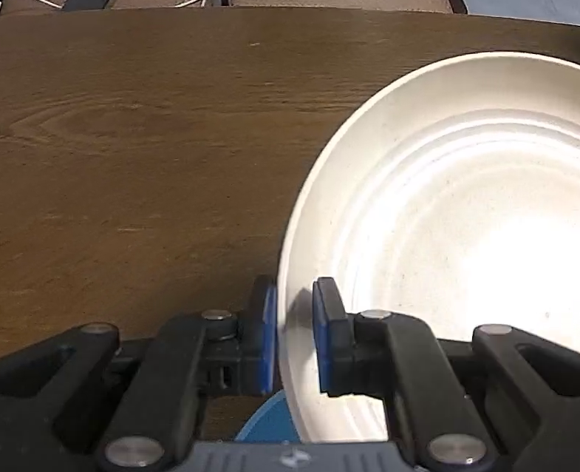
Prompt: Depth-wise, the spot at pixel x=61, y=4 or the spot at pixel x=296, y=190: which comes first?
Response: the spot at pixel x=296, y=190

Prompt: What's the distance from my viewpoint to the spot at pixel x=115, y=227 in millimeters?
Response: ~352 mm

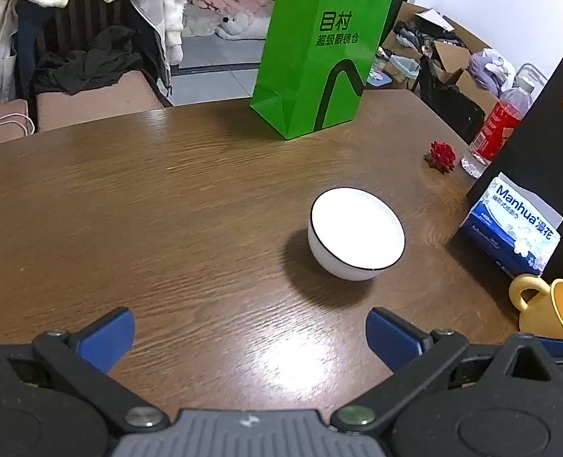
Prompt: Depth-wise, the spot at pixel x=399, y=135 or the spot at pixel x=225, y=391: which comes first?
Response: the spot at pixel x=225, y=391

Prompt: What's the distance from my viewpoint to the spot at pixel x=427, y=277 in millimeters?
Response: ~462 mm

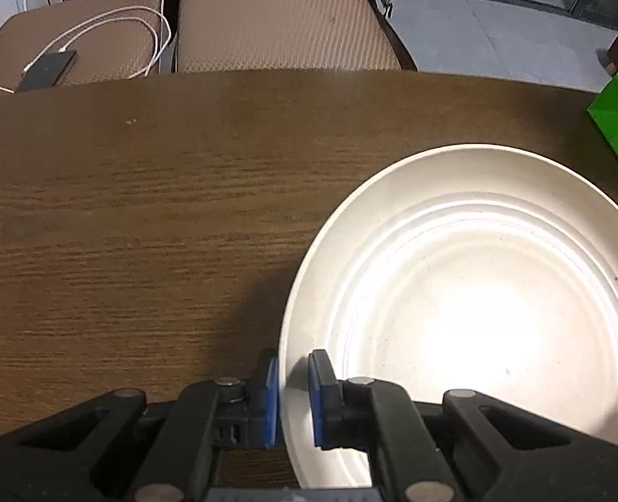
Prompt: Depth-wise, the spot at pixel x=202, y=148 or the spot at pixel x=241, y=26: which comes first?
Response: the spot at pixel x=202, y=148

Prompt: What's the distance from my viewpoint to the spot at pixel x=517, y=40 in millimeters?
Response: ~1602 mm

